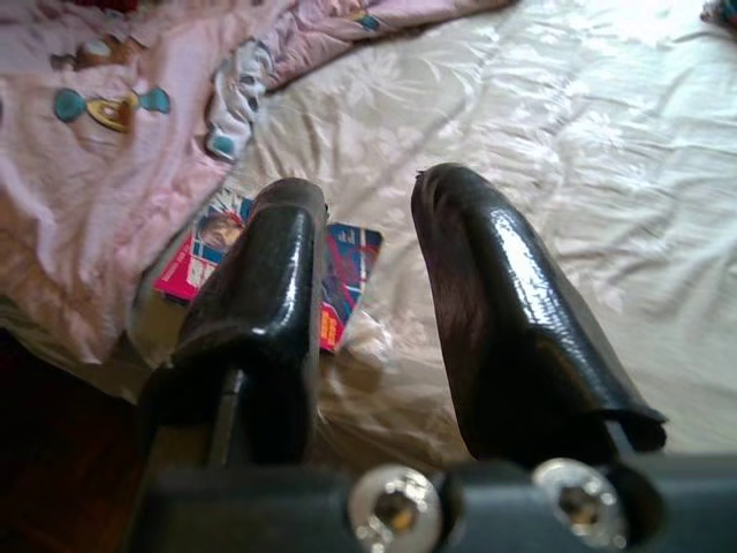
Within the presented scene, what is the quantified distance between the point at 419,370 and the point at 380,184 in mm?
256

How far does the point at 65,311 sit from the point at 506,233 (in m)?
0.55

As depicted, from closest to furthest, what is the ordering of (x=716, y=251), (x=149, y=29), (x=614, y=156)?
(x=716, y=251)
(x=614, y=156)
(x=149, y=29)

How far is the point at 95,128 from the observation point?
0.57 metres

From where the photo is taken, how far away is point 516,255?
68 millimetres

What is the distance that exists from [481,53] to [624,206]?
0.39 metres

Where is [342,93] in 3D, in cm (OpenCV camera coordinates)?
(-3.4, -27.4, 71.5)

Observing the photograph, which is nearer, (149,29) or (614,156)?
(614,156)

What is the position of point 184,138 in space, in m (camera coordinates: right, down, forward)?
(-0.233, -0.172, 0.600)

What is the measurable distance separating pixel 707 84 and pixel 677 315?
1.628ft

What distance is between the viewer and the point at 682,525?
0.05 m

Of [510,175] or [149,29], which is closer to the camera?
[510,175]

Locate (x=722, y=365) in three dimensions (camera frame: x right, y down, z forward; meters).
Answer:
(0.351, 0.093, 0.449)

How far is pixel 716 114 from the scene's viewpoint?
2.300ft

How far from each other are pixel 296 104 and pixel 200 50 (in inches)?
6.17

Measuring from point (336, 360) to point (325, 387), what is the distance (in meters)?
0.03

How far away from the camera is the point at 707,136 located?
0.67 meters

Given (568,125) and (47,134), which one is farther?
(568,125)

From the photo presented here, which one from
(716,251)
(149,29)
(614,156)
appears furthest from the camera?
(149,29)

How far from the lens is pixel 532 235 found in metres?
0.07

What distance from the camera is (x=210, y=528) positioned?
51 millimetres

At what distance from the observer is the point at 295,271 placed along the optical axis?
71 millimetres

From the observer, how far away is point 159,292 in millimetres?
488
